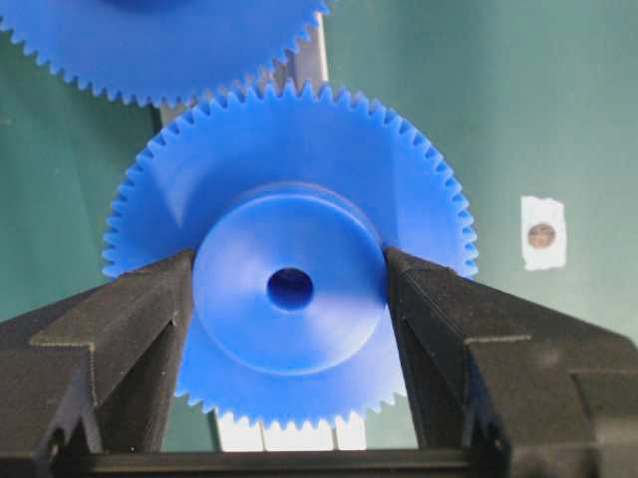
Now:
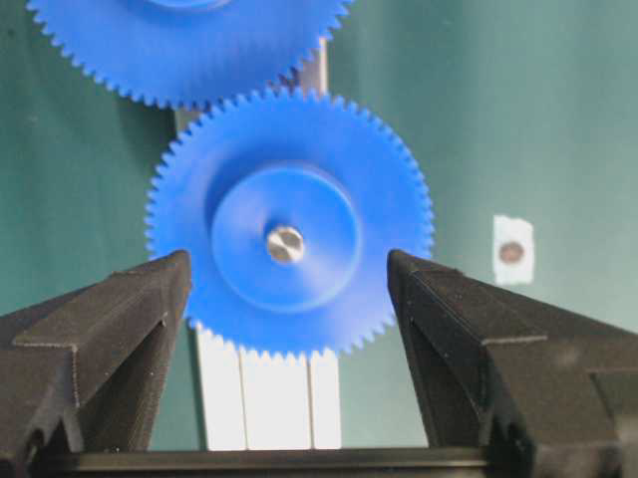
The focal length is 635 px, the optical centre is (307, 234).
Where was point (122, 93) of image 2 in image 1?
[95, 92]
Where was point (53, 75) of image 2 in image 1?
[22, 72]
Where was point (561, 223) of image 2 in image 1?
[596, 201]
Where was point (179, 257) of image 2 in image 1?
moved
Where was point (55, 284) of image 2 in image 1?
[47, 299]
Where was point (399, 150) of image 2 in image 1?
[416, 144]
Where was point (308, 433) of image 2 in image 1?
[330, 440]
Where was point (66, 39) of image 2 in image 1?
[26, 38]
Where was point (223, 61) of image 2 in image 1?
[208, 49]
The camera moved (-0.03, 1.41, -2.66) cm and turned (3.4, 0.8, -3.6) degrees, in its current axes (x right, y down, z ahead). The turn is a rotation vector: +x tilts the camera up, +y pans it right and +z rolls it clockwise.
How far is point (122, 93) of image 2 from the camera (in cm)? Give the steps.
In image 1: (95, 92)
Lens distortion: small
Without the rotation = (95, 92) rotated by (-3.4, -0.8, 3.6) degrees = (96, 117)
Disparity in x = 96 − 122 = -26 px
Pixels from centre = 96 − 307 = -211 px
Depth = (focal length × move right − pixels from centre × move ahead) / disparity = (635 × (-0.03) − (-211) × (-2.66)) / (-26) = (-19.05 − 561.26) / (-26) = -580.31 / (-26) = 22.3 cm
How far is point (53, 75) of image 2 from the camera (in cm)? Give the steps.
In image 1: (22, 72)
Lens distortion: small
Without the rotation = (22, 72) rotated by (-3.4, -0.8, 3.6) degrees = (25, 93)
Disparity in x = 25 − 53 = -28 px
Pixels from centre = 25 − 307 = -282 px
Depth = (focal length × move right − pixels from centre × move ahead) / disparity = (635 × (-0.03) − (-282) × (-2.66)) / (-28) = (-19.05 − 750.12) / (-28) = -769.17 / (-28) = 27.5 cm
